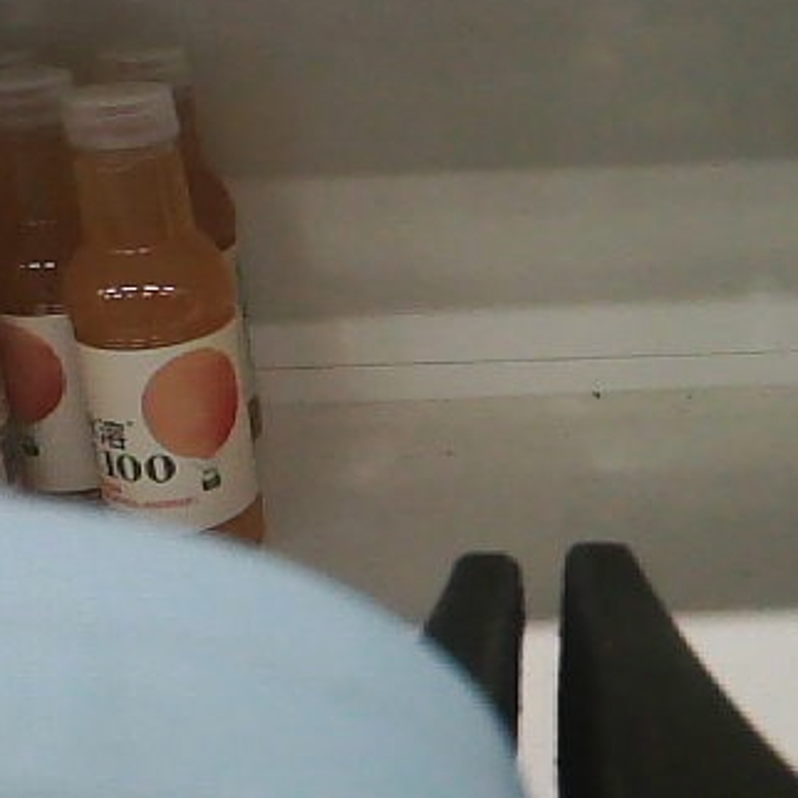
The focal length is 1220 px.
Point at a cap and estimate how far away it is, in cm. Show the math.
Pixel: (112, 117)
Edge pixels: (66, 122), (175, 110)
Size in the image = √((175 - 66)² + (122 - 110)²) = 110 px
Actual size ≈ 3.8 cm
Depth = focal length · actual size / size in the image = 1220 · 3.8 / 110 = 42.1 cm
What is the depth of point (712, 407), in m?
0.61
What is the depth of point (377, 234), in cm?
63.9
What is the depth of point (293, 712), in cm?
7.0
